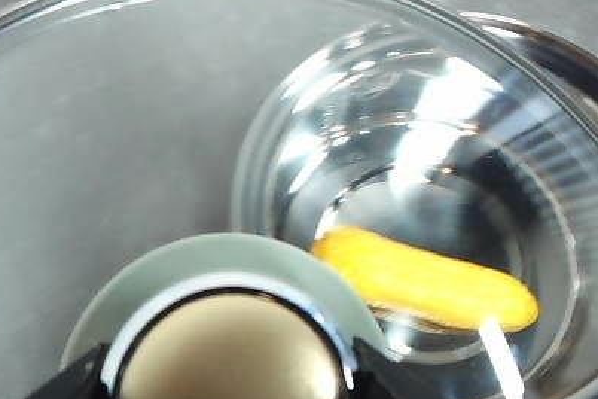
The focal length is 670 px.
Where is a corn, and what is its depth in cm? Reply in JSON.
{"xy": [448, 292], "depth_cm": 39.3}
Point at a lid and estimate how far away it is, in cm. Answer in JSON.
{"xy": [64, 143], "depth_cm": 52.3}
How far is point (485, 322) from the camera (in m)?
0.393
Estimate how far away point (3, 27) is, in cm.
15.8
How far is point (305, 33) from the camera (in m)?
0.550
